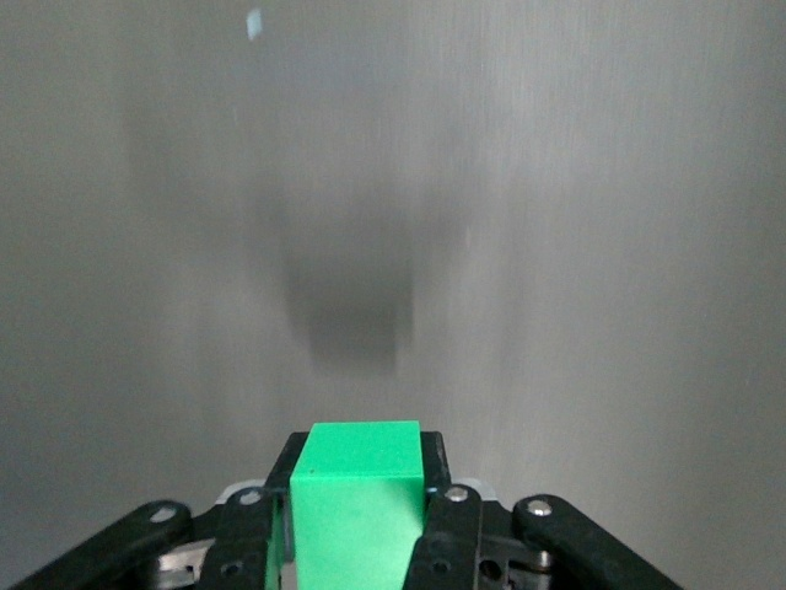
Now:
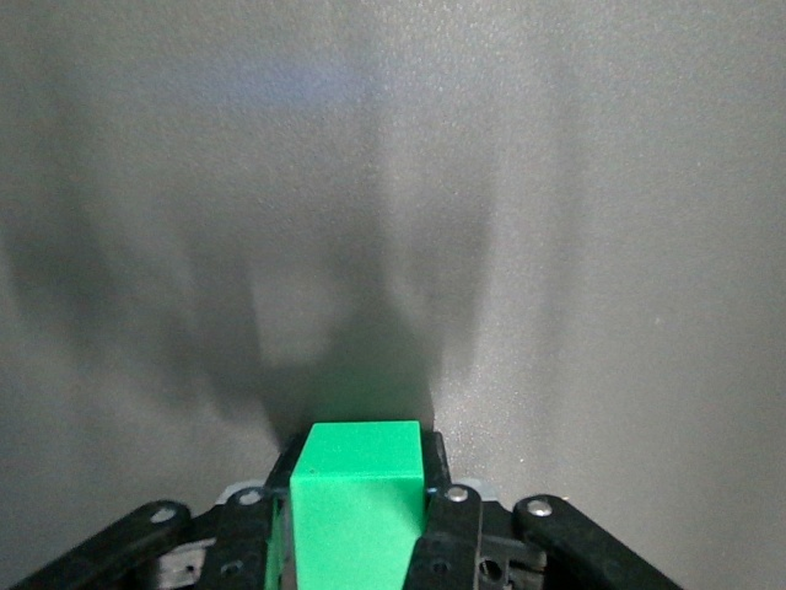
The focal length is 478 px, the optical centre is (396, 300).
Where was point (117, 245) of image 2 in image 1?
out of view
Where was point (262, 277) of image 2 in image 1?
out of view
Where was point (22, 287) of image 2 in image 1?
out of view
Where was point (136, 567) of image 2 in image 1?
on the gripper
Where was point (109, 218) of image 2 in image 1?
out of view
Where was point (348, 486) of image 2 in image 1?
moved
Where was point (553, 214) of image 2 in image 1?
out of view
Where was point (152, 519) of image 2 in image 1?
on the gripper
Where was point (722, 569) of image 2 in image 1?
out of view
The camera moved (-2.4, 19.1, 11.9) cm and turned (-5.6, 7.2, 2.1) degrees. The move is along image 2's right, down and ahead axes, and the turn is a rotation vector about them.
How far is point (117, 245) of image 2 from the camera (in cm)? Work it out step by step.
Match in image 1: out of view, so can't triangulate
Estimated depth ≈ 13.6 cm
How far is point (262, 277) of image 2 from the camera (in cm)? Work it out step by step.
Match in image 1: out of view, so can't triangulate
Estimated depth ≈ 14.2 cm
